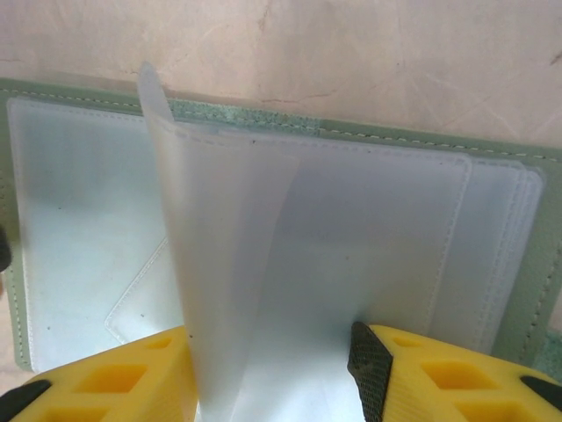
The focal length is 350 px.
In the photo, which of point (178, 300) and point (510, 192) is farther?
point (178, 300)

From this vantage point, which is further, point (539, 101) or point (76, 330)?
point (76, 330)

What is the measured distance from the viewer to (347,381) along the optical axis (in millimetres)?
97

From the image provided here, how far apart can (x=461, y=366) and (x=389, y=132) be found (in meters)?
0.05

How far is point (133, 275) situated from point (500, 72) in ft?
0.35

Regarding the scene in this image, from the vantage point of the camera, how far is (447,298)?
3.38 inches

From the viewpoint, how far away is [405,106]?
7.9 centimetres

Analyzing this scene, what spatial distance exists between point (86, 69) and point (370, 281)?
3.84 inches

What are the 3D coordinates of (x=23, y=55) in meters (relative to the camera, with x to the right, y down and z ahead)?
(-0.075, -0.046, 0.101)

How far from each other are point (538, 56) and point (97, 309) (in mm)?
134

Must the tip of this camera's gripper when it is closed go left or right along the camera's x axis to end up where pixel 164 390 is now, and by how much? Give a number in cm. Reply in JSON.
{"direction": "left", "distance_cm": 2.2}

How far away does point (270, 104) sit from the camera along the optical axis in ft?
0.28

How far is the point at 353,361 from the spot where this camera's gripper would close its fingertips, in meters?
0.02

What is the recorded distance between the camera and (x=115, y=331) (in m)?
0.11

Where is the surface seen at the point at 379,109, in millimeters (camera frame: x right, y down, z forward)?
(24, -24, 80)

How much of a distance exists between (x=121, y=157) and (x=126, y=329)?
0.05 m

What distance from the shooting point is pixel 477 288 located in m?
0.08

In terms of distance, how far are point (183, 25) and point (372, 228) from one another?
0.228 feet

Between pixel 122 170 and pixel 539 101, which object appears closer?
pixel 539 101

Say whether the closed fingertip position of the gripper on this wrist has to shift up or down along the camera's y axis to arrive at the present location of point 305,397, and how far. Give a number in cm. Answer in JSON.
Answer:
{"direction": "down", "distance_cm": 1.9}

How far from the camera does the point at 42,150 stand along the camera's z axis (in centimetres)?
10.4

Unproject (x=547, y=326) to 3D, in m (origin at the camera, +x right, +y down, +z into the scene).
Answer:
(0.066, 0.028, 0.083)

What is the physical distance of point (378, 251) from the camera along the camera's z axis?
0.09 meters

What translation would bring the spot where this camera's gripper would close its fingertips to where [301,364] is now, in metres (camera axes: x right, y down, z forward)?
(0.005, 0.008, 0.004)

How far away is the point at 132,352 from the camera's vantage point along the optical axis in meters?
0.07
